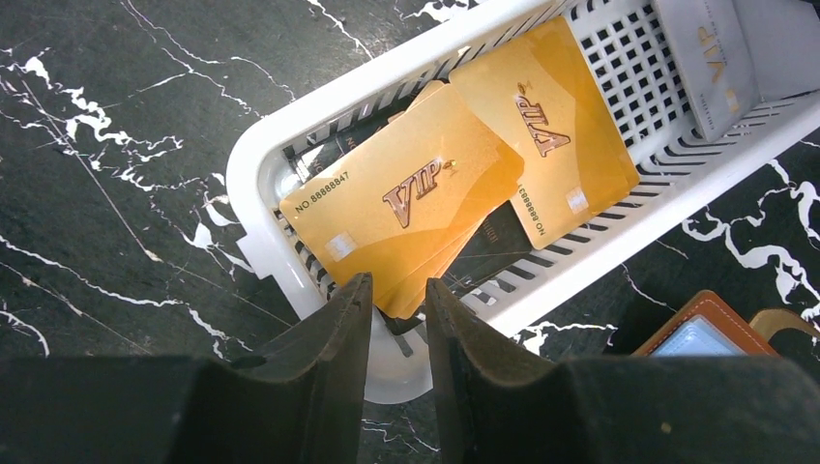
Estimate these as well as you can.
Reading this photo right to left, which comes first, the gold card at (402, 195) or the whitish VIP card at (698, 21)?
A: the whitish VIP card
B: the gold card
A
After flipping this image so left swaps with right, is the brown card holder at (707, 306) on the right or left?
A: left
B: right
A
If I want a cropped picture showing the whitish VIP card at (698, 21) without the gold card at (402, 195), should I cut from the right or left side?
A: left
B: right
A
